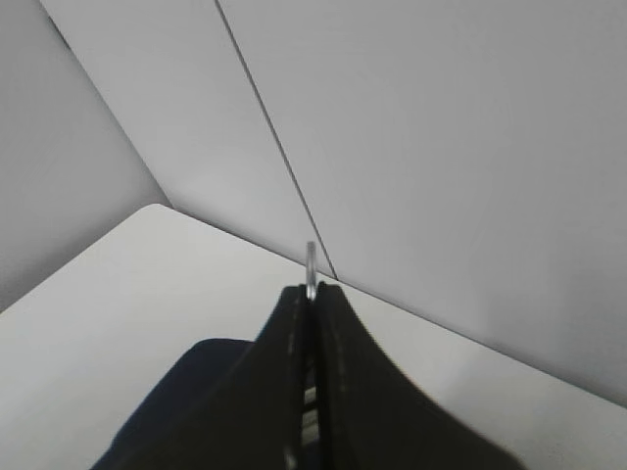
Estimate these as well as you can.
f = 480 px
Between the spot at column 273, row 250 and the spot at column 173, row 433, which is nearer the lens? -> spot at column 173, row 433
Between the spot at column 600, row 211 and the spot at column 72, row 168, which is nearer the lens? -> spot at column 600, row 211
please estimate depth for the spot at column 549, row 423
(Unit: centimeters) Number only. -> 31.9
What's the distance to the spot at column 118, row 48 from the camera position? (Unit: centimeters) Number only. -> 54.3
